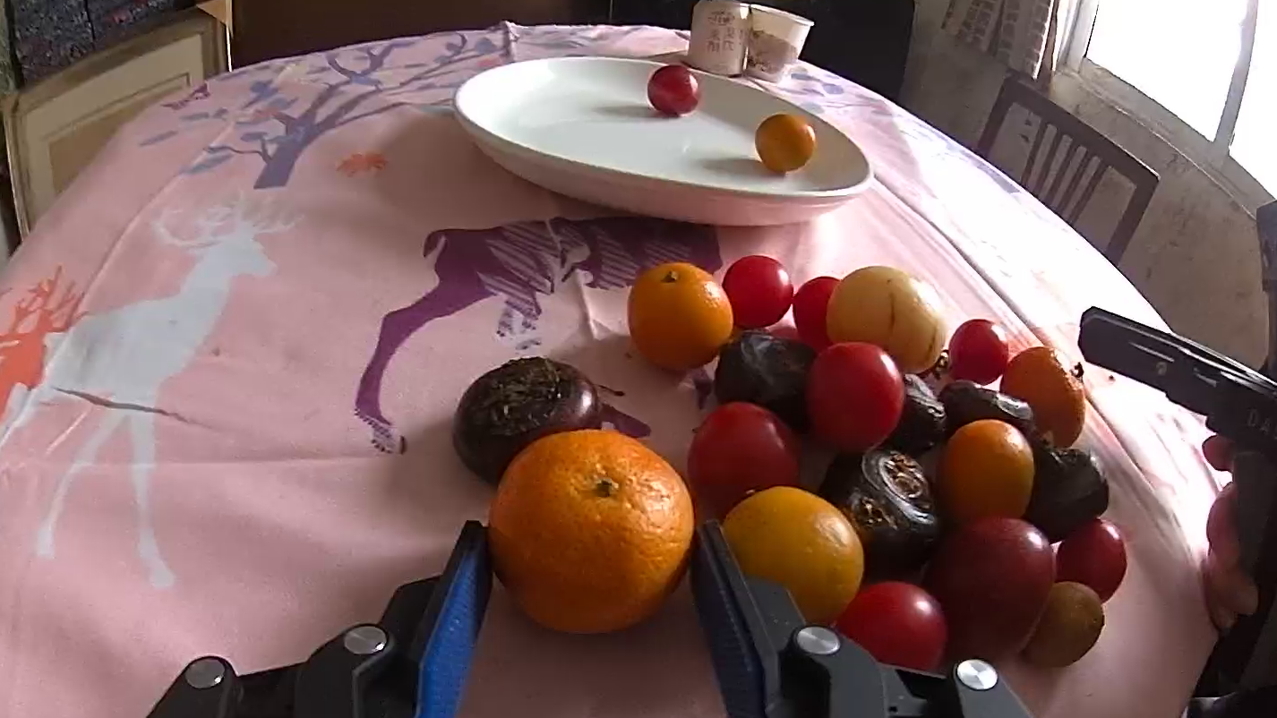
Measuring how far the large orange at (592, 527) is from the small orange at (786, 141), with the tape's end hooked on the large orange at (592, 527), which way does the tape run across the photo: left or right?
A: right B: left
A: right
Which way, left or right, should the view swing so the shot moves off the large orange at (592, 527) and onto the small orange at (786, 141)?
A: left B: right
B: right
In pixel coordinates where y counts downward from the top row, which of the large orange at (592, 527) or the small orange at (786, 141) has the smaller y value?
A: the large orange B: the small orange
B: the small orange
